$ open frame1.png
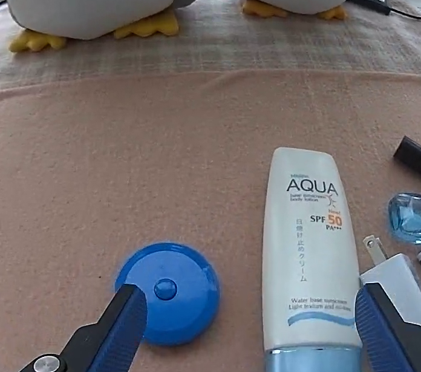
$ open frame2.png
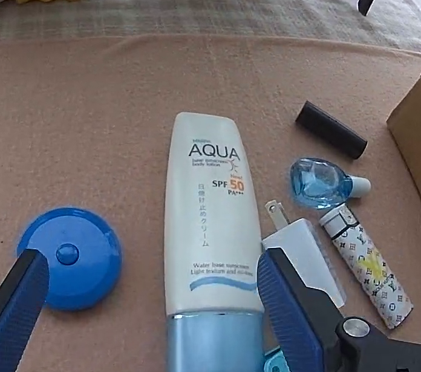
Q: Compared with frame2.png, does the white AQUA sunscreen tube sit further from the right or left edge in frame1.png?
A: Left.
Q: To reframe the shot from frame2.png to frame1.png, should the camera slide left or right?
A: Left.
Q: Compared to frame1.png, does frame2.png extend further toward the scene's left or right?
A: Right.
